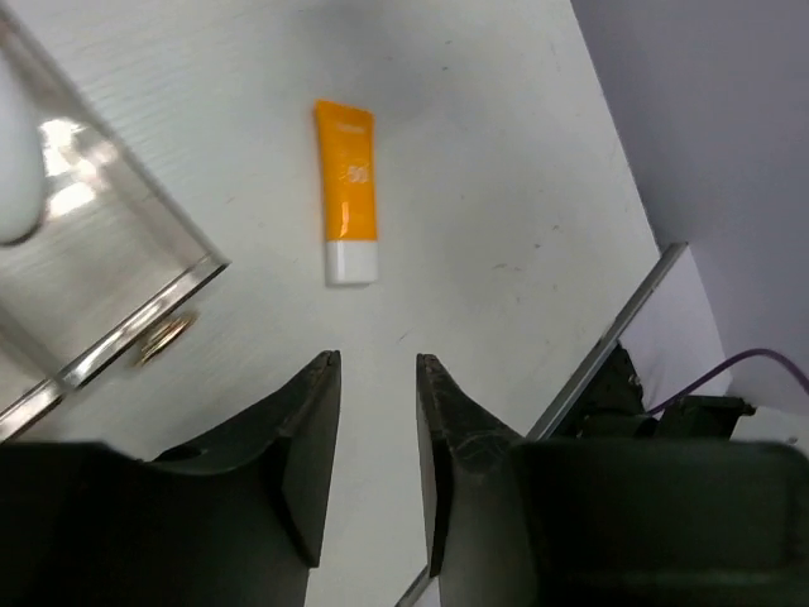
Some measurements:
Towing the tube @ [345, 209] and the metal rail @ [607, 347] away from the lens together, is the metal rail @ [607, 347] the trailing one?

No

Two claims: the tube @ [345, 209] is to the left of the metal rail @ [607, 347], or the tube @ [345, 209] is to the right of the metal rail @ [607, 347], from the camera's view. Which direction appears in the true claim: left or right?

Left

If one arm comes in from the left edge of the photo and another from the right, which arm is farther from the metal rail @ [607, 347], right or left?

Left

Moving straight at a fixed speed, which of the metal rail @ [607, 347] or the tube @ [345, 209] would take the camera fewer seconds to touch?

The tube

